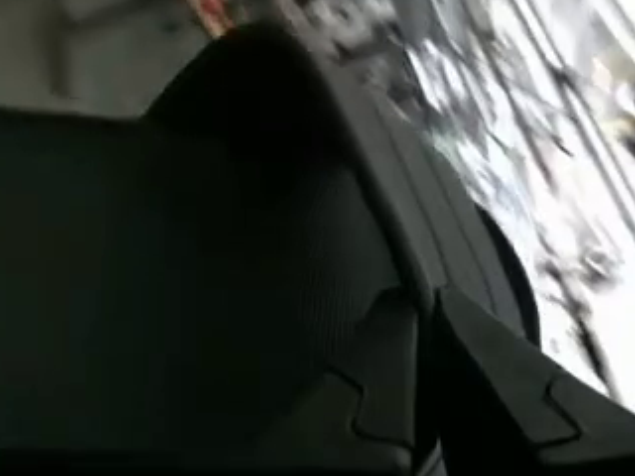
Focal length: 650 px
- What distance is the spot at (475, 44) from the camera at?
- 4502 mm
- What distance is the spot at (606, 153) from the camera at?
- 3642 mm
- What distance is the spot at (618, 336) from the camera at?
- 3529 mm
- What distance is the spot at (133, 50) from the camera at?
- 3815 mm
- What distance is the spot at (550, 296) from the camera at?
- 3620 mm
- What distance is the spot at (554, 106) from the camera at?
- 3952 mm
